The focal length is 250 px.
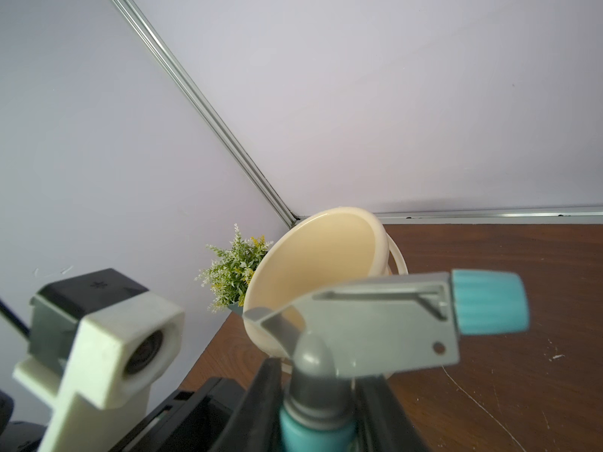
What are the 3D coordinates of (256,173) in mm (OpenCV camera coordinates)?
(-133, -147, 764)

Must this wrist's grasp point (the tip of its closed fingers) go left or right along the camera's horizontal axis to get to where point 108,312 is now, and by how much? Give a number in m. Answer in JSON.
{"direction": "left", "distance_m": 0.079}

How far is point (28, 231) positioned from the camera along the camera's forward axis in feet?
1.651

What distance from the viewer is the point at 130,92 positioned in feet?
1.965

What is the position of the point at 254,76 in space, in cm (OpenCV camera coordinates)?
(-9.8, -29.2, 53.3)

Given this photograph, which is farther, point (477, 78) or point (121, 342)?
point (477, 78)

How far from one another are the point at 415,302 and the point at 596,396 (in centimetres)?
33.9

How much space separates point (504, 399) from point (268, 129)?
611 millimetres

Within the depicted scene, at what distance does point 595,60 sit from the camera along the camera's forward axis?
0.847ft

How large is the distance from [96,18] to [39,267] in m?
0.502

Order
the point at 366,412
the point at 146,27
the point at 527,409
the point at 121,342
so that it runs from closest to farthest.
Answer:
the point at 366,412
the point at 121,342
the point at 527,409
the point at 146,27

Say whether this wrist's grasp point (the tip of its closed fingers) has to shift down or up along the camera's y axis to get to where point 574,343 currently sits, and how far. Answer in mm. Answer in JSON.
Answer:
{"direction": "down", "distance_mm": 73}

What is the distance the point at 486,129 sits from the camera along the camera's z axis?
1.178ft

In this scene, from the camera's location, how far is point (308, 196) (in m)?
0.711

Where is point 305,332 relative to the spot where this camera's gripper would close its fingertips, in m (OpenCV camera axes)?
(-0.001, -0.018, -0.010)

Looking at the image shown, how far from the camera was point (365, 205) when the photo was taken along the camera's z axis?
609 mm

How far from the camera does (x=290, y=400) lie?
3.02 inches

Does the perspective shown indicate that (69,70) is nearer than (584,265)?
No

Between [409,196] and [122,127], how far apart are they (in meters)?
0.658

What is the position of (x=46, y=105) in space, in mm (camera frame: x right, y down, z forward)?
(-503, -221, 511)

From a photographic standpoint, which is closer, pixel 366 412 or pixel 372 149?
pixel 366 412

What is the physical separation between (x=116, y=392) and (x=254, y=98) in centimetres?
58.2

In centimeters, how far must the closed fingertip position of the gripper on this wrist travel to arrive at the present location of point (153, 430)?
10.1

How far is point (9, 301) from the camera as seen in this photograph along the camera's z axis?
0.487 meters

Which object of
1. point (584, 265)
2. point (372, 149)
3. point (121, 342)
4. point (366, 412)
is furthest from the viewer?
point (372, 149)

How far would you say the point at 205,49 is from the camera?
21.98 inches

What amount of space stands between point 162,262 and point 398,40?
26.05 inches
